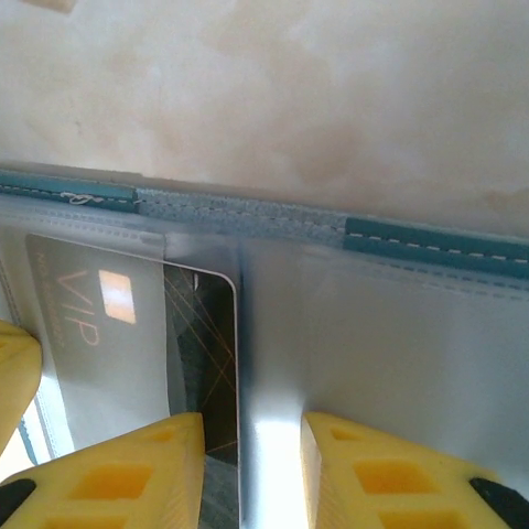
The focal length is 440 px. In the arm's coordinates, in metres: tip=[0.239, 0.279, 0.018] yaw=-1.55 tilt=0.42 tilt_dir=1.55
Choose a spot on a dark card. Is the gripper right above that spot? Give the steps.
Dark card: at (212, 353)
Where the gripper would land: (261, 419)
Gap right in the image ≈ -0.011 m
Gap up in the image ≈ 0.015 m
Image right, in the arm's axes = (cos(yaw), sin(yaw)) = (cos(-1.55), sin(-1.55)) = (0.021, -1.000)
Image up, in the arm's axes = (-sin(yaw), cos(yaw)) = (1.000, 0.021)
Move = gap right × image right + gap up × image up = -0.011 × (0.021, -1.000) + 0.015 × (1.000, 0.021) = (0.015, 0.011) m
New position = tip + move = (0.239, 0.279) + (0.015, 0.011) = (0.254, 0.290) m
Distance to move = √(0.015² + 0.011²) = 0.019 m
Lined up (within 0.02 m)? 0.019 < 0.02, so yes
